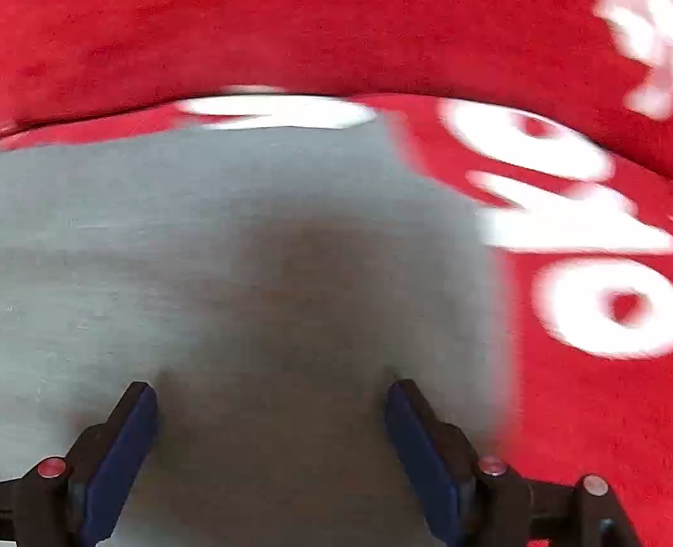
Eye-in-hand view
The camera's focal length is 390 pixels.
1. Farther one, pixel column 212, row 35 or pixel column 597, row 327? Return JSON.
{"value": "pixel column 212, row 35"}
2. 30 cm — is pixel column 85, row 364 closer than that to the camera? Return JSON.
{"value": true}
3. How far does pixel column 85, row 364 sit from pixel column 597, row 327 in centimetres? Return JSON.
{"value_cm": 23.4}
